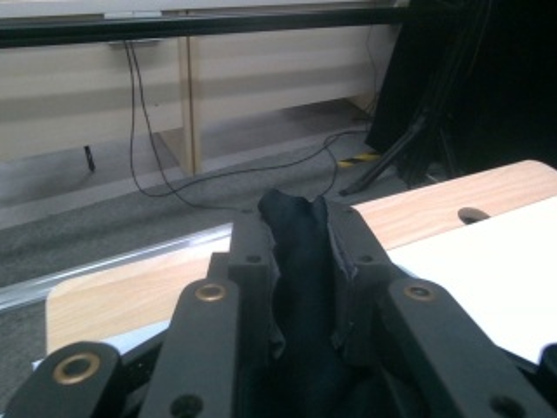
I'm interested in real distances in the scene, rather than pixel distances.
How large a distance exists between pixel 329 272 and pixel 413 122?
1.61 metres

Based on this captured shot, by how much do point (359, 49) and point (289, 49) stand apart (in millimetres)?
365

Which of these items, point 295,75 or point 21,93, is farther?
point 295,75

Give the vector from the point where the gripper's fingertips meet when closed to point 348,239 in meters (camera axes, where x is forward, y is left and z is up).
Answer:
(-0.025, -0.012, -0.001)

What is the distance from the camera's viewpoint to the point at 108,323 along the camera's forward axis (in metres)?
0.36

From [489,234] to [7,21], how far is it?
3.225 feet

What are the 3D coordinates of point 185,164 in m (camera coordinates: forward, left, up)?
(1.584, 0.398, 0.189)

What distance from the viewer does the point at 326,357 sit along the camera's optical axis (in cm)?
8.6

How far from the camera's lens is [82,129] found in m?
1.22

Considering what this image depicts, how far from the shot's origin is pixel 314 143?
6.313 ft

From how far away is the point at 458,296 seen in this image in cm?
40.4

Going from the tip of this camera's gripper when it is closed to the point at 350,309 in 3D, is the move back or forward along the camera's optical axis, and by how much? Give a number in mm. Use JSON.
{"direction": "back", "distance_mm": 32}

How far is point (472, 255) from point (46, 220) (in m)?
1.35

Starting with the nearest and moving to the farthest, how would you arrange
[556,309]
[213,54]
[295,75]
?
[556,309] → [213,54] → [295,75]

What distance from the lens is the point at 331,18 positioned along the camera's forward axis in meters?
1.09

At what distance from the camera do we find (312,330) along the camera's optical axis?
0.09 meters

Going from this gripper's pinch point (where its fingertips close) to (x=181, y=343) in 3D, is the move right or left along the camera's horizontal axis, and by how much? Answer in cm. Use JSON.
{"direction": "left", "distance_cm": 1.9}

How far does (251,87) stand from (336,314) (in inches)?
59.32

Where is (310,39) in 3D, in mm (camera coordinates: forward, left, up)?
(1505, -126, 677)

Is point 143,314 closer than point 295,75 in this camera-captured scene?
Yes

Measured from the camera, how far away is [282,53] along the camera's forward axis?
1.48 metres

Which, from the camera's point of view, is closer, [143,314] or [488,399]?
[488,399]

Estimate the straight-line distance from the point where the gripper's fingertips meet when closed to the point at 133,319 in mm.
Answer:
307

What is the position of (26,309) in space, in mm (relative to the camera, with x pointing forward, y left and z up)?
(1027, 718, -286)

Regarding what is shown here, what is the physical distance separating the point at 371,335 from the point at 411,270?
1.208 feet

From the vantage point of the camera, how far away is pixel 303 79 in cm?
160.7

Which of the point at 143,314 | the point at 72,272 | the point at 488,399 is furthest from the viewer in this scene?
the point at 72,272
